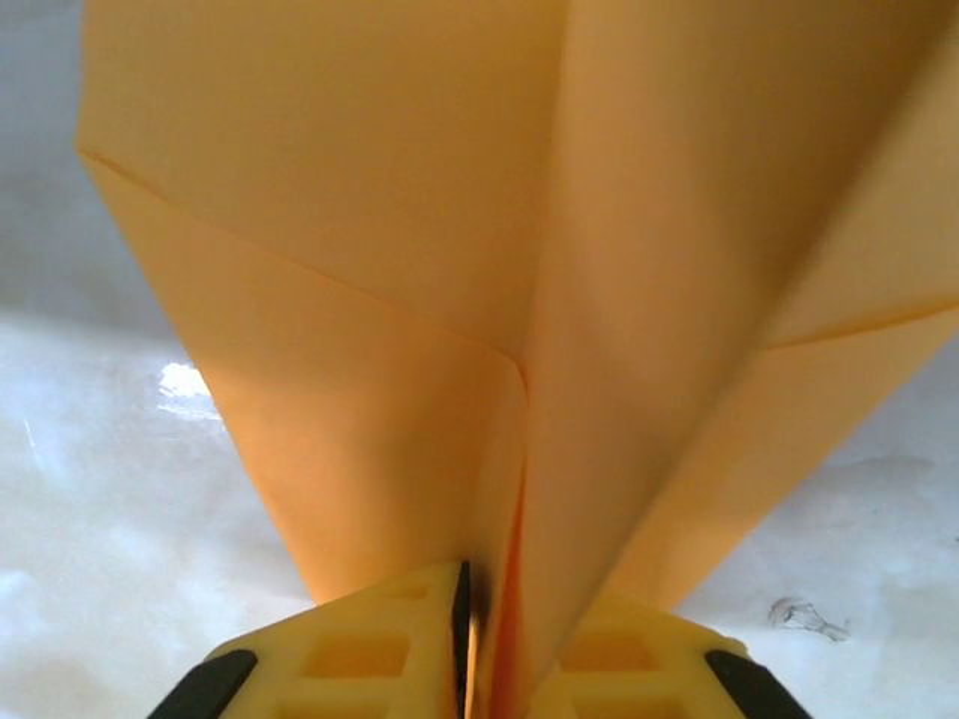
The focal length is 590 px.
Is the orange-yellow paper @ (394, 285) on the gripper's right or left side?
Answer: Should be left.
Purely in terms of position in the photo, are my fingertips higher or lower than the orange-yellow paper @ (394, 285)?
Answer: The fingertips are lower in the photo.
